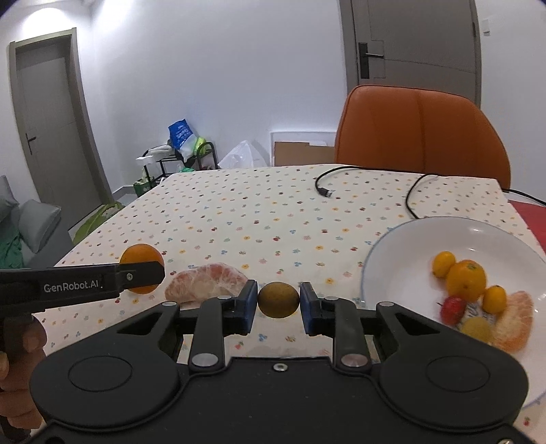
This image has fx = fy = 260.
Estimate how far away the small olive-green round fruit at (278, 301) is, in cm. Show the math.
True size ≈ 1.8 cm
Edges: (278, 282), (278, 318)
Size in the image = 318 − 282 = 36 px
Distance from the camera = focal length × true size ÷ size in the image = 260 × 1.8 ÷ 36 = 13.0 cm
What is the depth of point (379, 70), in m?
1.21
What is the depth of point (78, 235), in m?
1.84
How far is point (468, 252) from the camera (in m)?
0.20
